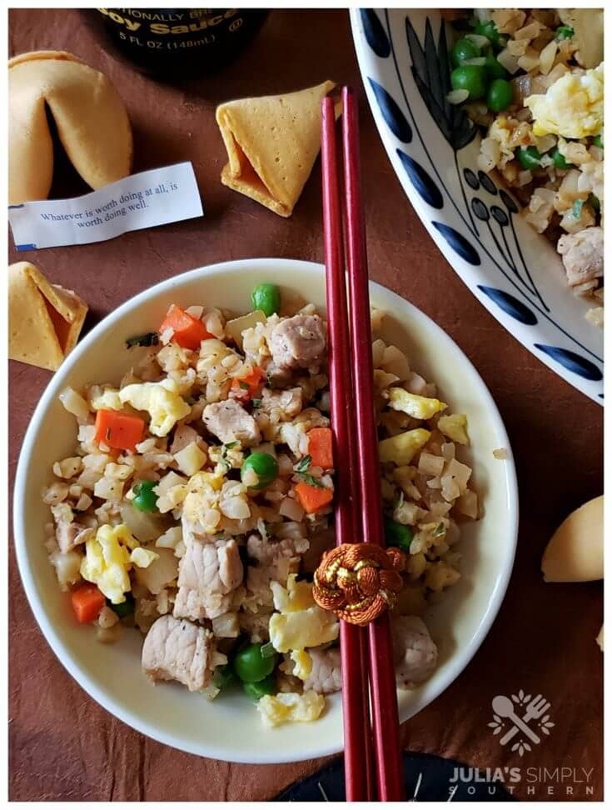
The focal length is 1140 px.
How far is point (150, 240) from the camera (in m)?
0.388
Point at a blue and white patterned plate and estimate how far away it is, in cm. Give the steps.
Position in the image: (470, 195)
Endpoints: (357, 8), (600, 402)
Size in the image = √((600 - 357)² + (402 - 8)²) = 463 px
Actual size ≈ 12.5 cm
Distance = focal length · actual size / size in the image = 1140 · 12.5 / 463 = 30.8 cm
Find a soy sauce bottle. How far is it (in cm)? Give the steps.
Position in the image: (177, 37)
Endpoints: (96, 30), (254, 37)
Size in the image = √((254 - 96)² + (37 - 30)²) = 158 px
Actual size ≈ 5.0 cm
Distance = focal length · actual size / size in the image = 1140 · 5.0 / 158 = 36.1 cm
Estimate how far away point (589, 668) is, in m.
0.372
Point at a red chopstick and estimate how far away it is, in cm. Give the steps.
Position in the image: (367, 462)
Endpoints: (347, 87), (392, 797)
Size in the image = √((392 - 347)² + (797 - 87)²) = 711 px
Actual size ≈ 20.3 cm
Distance = focal length · actual size / size in the image = 1140 · 20.3 / 711 = 32.5 cm
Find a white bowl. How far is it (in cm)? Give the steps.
Position in the image: (235, 712)
Endpoints: (43, 629), (493, 408)
Size in the image = √((493 - 43)² + (629 - 408)²) = 501 px
Actual size ≈ 14.8 cm
Distance = focal length · actual size / size in the image = 1140 · 14.8 / 501 = 33.7 cm
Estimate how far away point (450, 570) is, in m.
0.339
